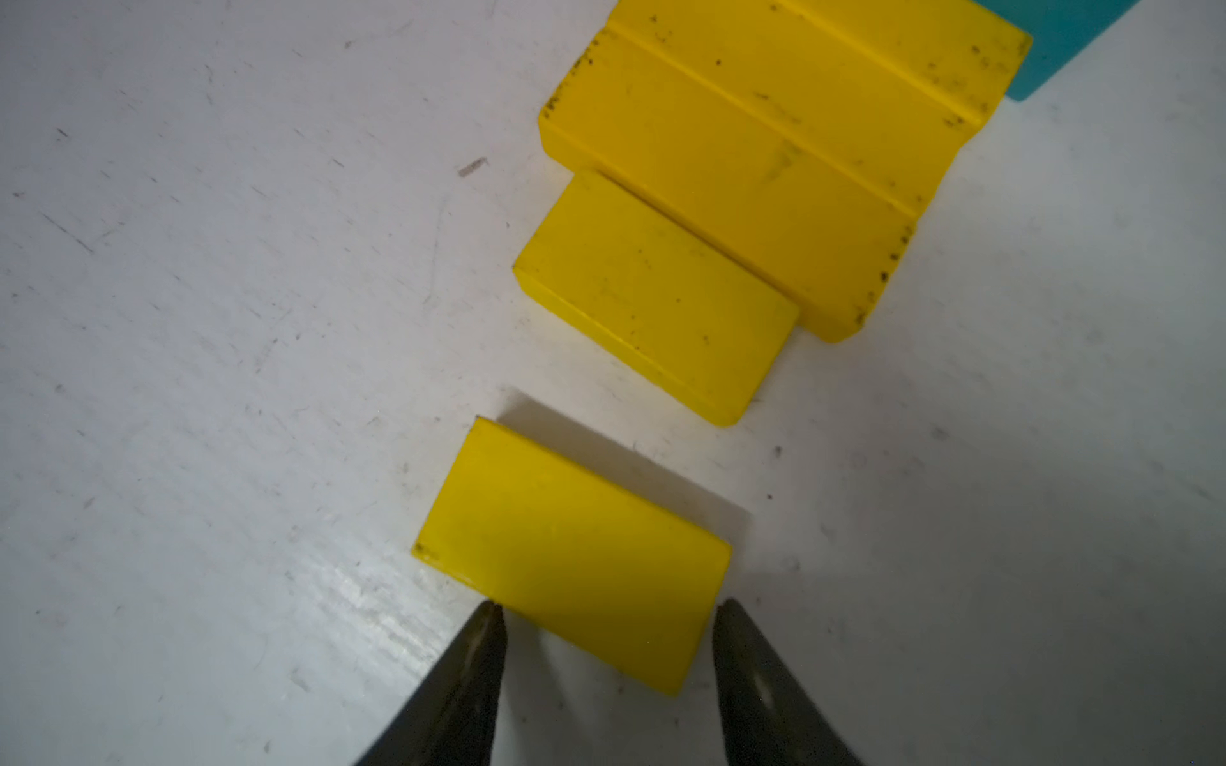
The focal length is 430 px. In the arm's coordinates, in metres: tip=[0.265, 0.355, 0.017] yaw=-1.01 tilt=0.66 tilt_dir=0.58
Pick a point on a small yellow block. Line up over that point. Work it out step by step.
Small yellow block: at (573, 555)
Spot straight below the gripper: (611, 625)
Error right in the image ≈ -0.008 m
Error up in the image ≈ 0.015 m
Image right, in the arm's axes = (cos(yaw), sin(yaw)) = (cos(-1.01), sin(-1.01)) = (0.532, -0.847)
Image up, in the arm's axes = (-sin(yaw), cos(yaw)) = (0.847, 0.532)
Move = error right * image right + error up * image up = -0.008 * (0.532, -0.847) + 0.015 * (0.847, 0.532) = (0.008, 0.015) m
Goal = tip + move = (0.265, 0.355) + (0.008, 0.015) = (0.273, 0.370) m
Distance to move = sqrt(0.008^2 + 0.015^2) = 0.017 m
Lined up to begin with (within 0.02 m)? 0.017 < 0.02, so yes
